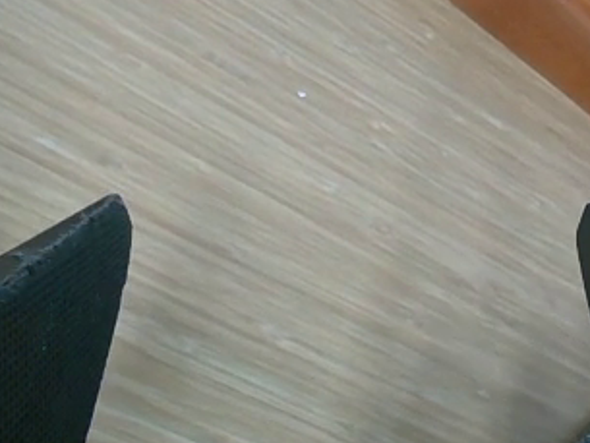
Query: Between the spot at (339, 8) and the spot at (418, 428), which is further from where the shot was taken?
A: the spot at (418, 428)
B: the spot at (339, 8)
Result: B: the spot at (339, 8)
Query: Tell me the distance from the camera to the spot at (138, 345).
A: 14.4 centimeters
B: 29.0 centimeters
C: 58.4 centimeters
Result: B: 29.0 centimeters
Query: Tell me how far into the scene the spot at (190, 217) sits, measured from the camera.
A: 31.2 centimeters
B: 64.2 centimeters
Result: A: 31.2 centimeters
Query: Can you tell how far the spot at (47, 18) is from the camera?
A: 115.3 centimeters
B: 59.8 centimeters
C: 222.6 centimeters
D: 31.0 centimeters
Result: D: 31.0 centimeters
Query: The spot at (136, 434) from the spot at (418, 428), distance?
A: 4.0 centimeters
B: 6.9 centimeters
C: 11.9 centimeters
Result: C: 11.9 centimeters
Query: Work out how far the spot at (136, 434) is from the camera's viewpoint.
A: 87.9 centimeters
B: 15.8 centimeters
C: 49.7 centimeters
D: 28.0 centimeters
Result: D: 28.0 centimeters
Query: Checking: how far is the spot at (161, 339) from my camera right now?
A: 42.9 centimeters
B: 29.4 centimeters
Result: B: 29.4 centimeters
